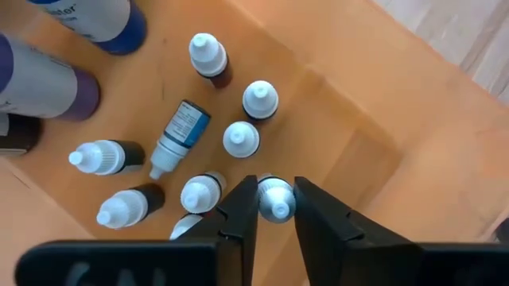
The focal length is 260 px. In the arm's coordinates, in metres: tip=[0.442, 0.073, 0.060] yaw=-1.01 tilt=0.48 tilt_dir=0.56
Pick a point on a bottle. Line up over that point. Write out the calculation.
Bottle: pixel (275, 197)
Spot straight below the gripper: (280, 190)
Offset right in the image ≈ -0.003 m
Offset up in the image ≈ -0.001 m
Image right, in the arm's axes = (cos(yaw), sin(yaw)) = (cos(-1.01), sin(-1.01)) = (0.532, -0.847)
Image up, in the arm's axes = (-sin(yaw), cos(yaw)) = (0.847, 0.532)
Move = offset right × image right + offset up × image up = -0.003 × (0.532, -0.847) + (-0.001) × (0.847, 0.532) = (-0.002, 0.002) m
New position = tip + move = (0.442, 0.073) + (-0.002, 0.002) = (0.440, 0.075) m
Length of the move = √((-0.002)² + 0.002²) = 0.003 m
Lined up before moving (within 0.02 m)? 0.003 < 0.02, so yes
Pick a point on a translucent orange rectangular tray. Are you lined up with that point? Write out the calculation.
Translucent orange rectangular tray: pixel (349, 103)
Spot straight below the gripper: (280, 190)
Offset right in the image ≈ 0.047 m
Offset up in the image ≈ 0.051 m
Image right, in the arm's axes = (cos(yaw), sin(yaw)) = (cos(-1.01), sin(-1.01)) = (0.532, -0.847)
Image up, in the arm's axes = (-sin(yaw), cos(yaw)) = (0.847, 0.532)
Move = offset right × image right + offset up × image up = 0.047 × (0.532, -0.847) + 0.051 × (0.847, 0.532) = (0.068, -0.013) m
New position = tip + move = (0.442, 0.073) + (0.068, -0.013) = (0.510, 0.060) m
Length of the move = √(0.068² + (-0.013)²) = 0.069 m
Lined up (within 0.02 m)? 0.069 ≥ 0.02, so no
